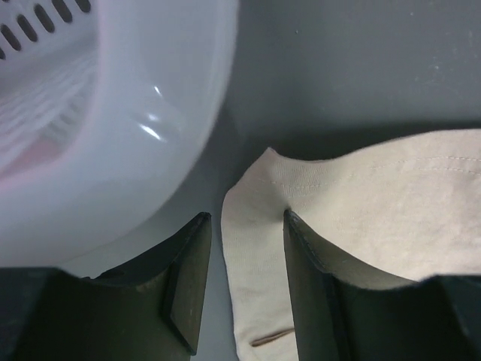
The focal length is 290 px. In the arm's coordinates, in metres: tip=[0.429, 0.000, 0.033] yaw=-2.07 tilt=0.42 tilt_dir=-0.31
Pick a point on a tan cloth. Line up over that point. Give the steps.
Tan cloth: pixel (396, 202)
Spot straight below the gripper: (248, 205)
Error right in the picture ~ 0.077 m
Error up in the picture ~ 0.005 m
Picture right, in the arm's axes = (cos(yaw), sin(yaw)) = (cos(-2.07), sin(-2.07)) = (-0.479, -0.878)
Picture up, in the arm's axes = (-sin(yaw), cos(yaw)) = (0.878, -0.479)
Move = error right * picture right + error up * picture up = 0.077 * (-0.479, -0.878) + 0.005 * (0.878, -0.479) = (-0.032, -0.070) m
New position = tip + move = (0.429, 0.000) + (-0.032, -0.070) = (0.397, -0.070) m
Distance to move = sqrt((-0.032)**2 + (-0.070)**2) = 0.077 m
Lined up before the move (within 0.02 m)? 0.077 >= 0.02, so no
